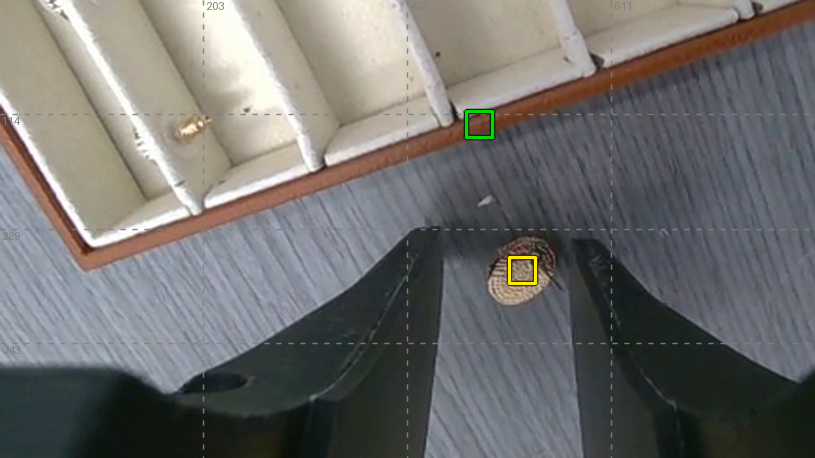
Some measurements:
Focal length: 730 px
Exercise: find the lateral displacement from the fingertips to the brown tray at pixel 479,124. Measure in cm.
Left: 0.3 cm.
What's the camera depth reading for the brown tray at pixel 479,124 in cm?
11.7 cm.
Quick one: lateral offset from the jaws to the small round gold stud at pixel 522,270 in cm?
Right: 0.4 cm.
